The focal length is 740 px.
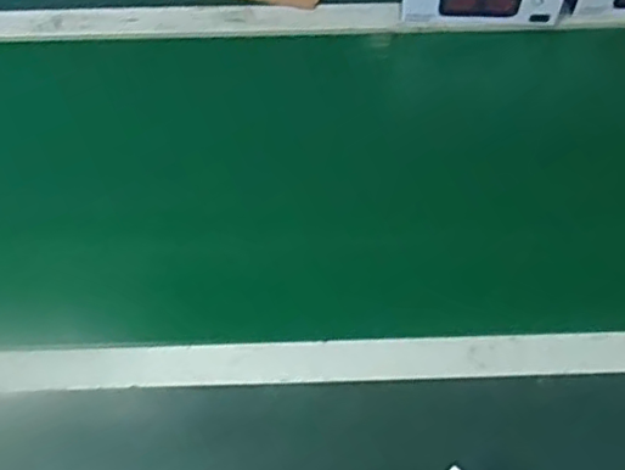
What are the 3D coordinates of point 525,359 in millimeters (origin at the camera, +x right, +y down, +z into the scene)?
(203, 117, 712)

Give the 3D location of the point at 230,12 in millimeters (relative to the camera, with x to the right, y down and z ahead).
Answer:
(-101, -275, 896)

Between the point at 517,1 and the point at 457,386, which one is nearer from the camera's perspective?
the point at 457,386

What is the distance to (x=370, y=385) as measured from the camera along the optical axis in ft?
2.208

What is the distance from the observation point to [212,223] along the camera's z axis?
0.844 m

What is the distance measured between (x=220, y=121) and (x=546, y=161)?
50.8 centimetres

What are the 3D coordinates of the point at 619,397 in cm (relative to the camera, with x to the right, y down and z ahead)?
(28.1, 14.7, 68.7)

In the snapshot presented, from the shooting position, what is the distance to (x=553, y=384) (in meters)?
0.687

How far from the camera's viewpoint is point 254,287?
0.864 m

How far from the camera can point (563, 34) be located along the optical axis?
0.920 meters

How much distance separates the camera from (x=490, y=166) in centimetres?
111.8

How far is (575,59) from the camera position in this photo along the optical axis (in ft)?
3.119

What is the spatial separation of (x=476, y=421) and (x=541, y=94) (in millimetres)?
529

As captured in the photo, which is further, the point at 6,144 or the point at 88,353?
the point at 6,144

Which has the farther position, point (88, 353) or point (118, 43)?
point (118, 43)

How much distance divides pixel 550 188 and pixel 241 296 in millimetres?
516

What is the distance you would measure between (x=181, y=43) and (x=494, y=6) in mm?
370

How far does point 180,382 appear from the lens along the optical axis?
0.697 metres

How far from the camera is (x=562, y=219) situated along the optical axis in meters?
1.154

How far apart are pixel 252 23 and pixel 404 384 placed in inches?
18.47

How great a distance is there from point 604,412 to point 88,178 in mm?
577
